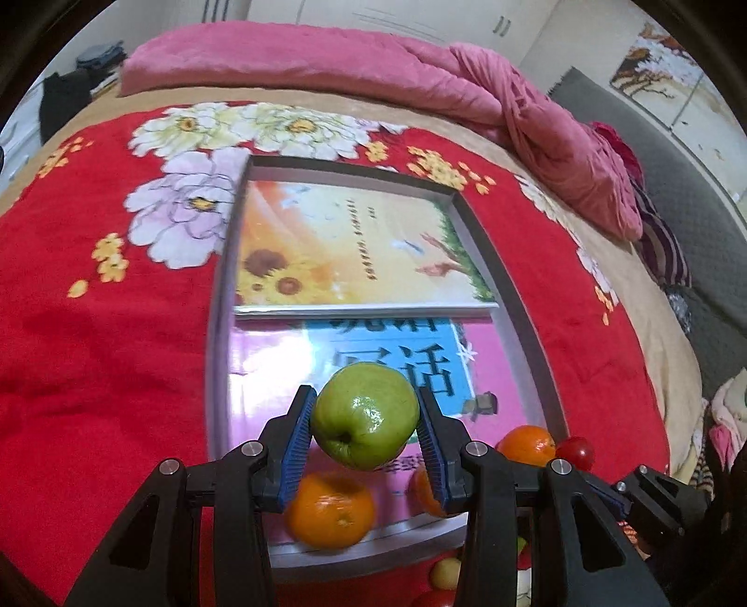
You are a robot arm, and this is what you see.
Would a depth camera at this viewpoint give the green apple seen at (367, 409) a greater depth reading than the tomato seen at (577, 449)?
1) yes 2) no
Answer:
2
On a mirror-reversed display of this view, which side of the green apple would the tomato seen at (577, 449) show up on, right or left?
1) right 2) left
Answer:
2
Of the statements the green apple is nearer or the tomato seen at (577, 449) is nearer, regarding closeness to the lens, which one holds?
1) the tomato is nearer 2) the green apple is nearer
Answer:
2
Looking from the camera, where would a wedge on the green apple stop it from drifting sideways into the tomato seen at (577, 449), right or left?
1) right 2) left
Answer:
1
